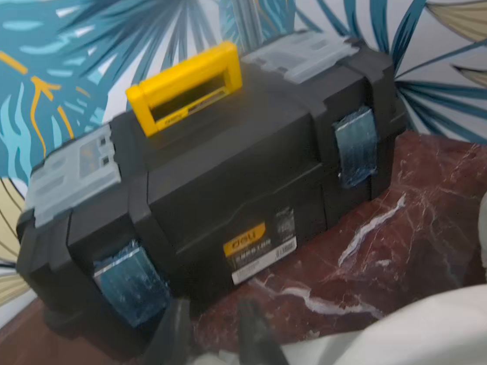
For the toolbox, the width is 0.238 m.
